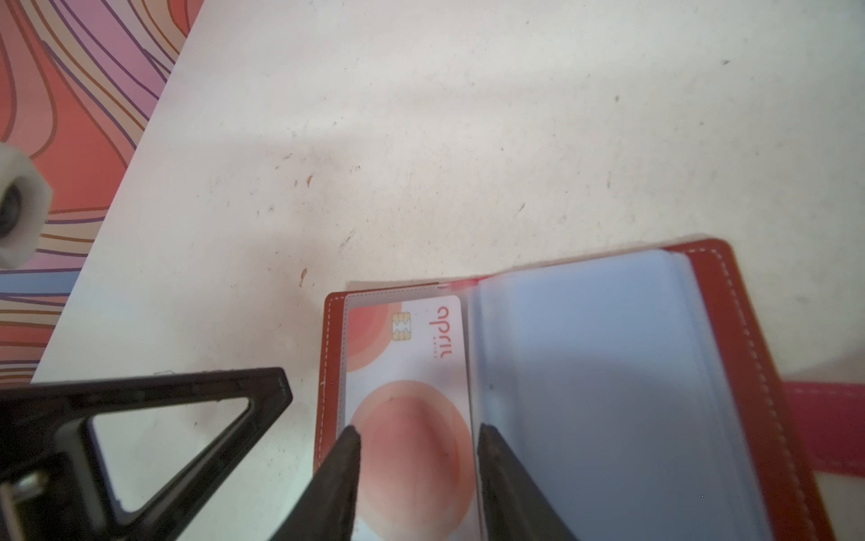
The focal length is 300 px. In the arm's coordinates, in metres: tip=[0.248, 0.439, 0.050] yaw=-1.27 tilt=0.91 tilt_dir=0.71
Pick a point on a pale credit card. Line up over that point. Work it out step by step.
Pale credit card: pixel (407, 370)
Spot straight below the gripper: (443, 431)
Gap right in the picture ~ -0.015 m
Gap up in the picture ~ 0.022 m
Picture right, in the arm's axes = (cos(yaw), sin(yaw)) = (cos(-1.27), sin(-1.27)) = (0.296, -0.955)
Picture up, in the arm's axes = (-sin(yaw), cos(yaw)) = (0.955, 0.296)
Move = gap right * picture right + gap up * picture up = -0.015 * (0.296, -0.955) + 0.022 * (0.955, 0.296) = (0.017, 0.021) m
Target = tip + move = (0.248, 0.439) + (0.017, 0.021) = (0.265, 0.460) m
Length of the move = sqrt(0.017**2 + 0.021**2) = 0.027 m
Lined up before the move (within 0.02 m)? 0.027 >= 0.02, so no
